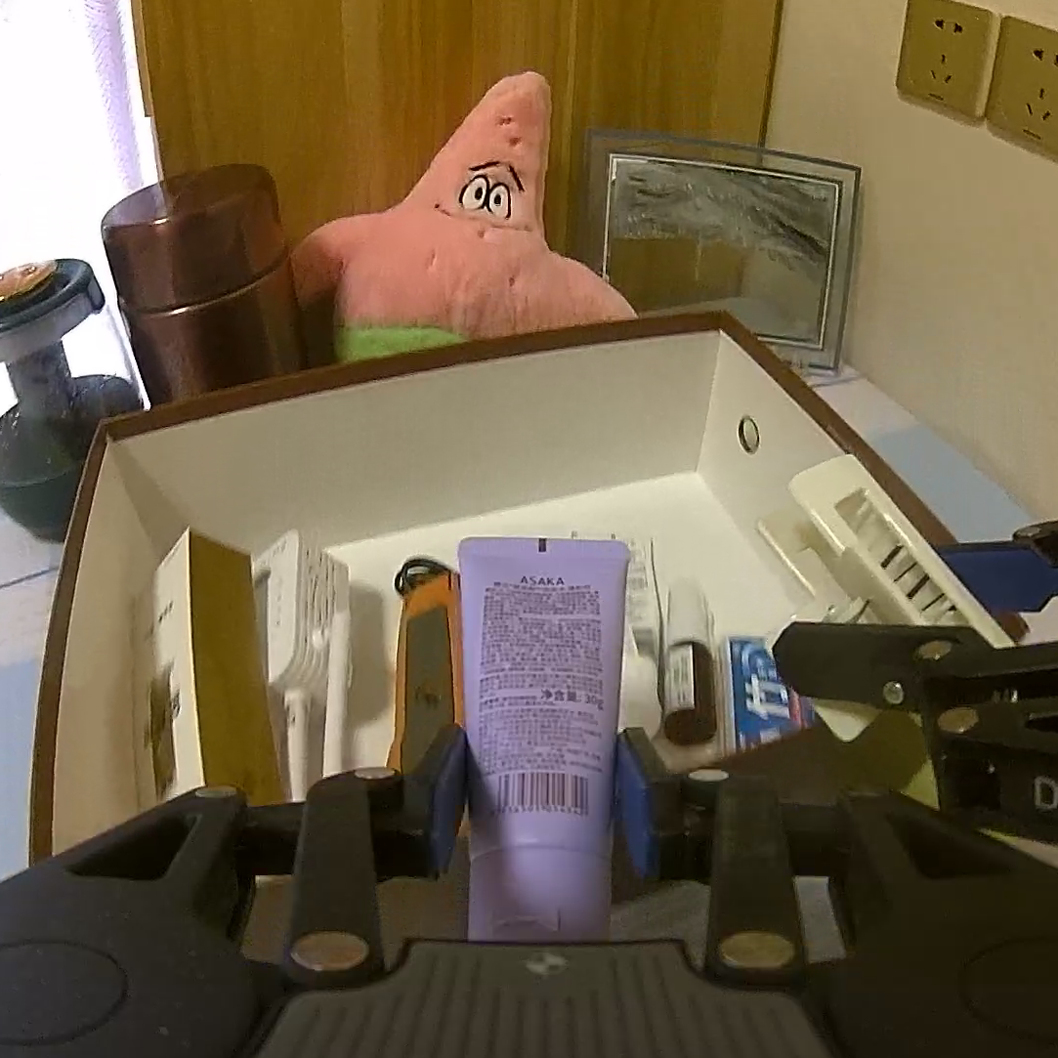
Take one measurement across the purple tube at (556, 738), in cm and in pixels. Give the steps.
Real size ≈ 3.1 cm
Edge pixels: (467, 738), (615, 738)
Size in pixels = 615 - 467 = 148 px
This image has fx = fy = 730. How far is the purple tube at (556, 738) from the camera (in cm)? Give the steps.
Distance from the camera = focal length × real size / size in pixels = 730 × 3.1 / 148 = 15.3 cm
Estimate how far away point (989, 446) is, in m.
0.477
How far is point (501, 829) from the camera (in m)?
0.139
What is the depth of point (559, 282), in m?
0.448
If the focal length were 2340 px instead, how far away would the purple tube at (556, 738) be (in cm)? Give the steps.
Distance from the camera = focal length × real size / size in pixels = 2340 × 3.1 / 148 = 49.0 cm
